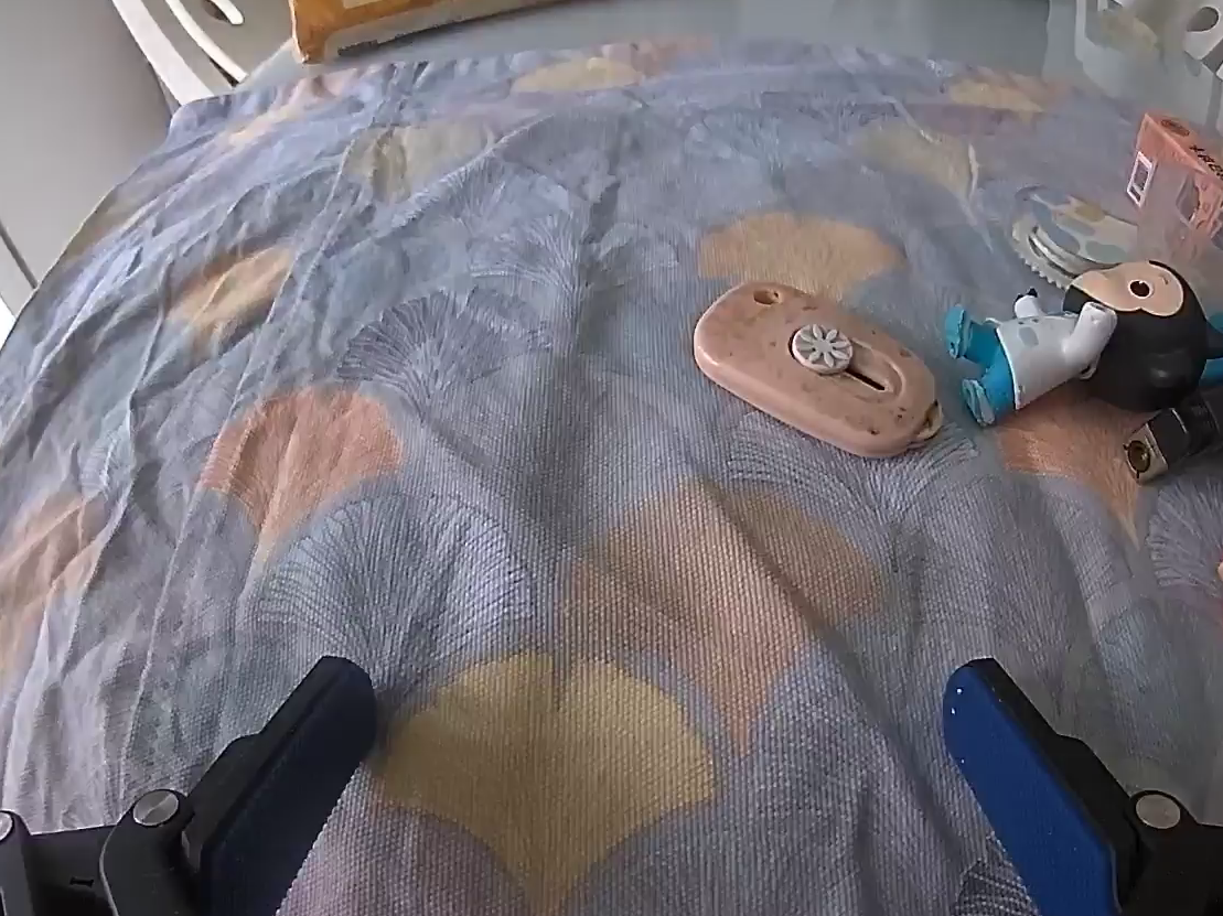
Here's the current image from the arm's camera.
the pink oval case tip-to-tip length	2.3 in.
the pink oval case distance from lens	5.5 in.
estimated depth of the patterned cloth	3.7 in.
